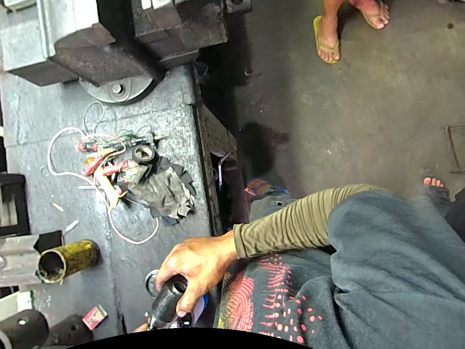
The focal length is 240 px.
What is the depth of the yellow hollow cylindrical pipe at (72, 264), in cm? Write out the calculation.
Endpoints: (35, 273), (100, 253)
True size ≈ 17.2 cm
Size in the image = √((100 - 35)² + (273 - 253)²) = 68 px
Depth = focal length · true size / size in the image = 240 · 17.2 / 68 = 60.7 cm
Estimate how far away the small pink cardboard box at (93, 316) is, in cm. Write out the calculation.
Endpoints: (86, 325), (103, 308)
True size ≈ 6.5 cm
Size in the image = √((103 - 86)² + (325 - 308)²) = 24 px
Depth = focal length · true size / size in the image = 240 · 6.5 / 24 = 65.0 cm
